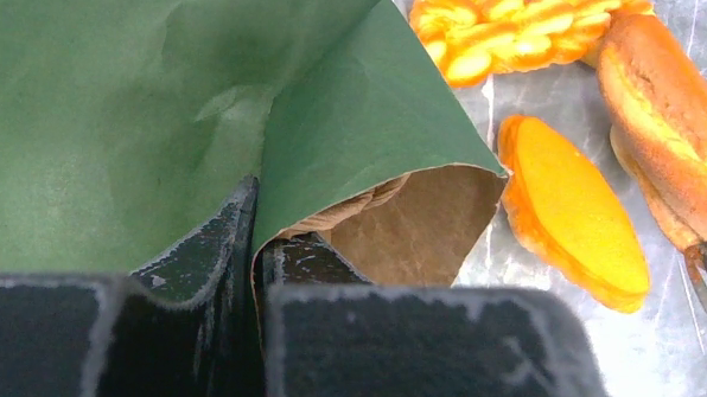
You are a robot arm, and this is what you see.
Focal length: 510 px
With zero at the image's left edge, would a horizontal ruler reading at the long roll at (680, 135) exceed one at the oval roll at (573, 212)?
yes
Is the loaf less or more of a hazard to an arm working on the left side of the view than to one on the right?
less
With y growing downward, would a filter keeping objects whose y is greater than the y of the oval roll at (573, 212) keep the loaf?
no
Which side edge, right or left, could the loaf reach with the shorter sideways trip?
right
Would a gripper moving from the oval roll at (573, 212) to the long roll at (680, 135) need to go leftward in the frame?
no
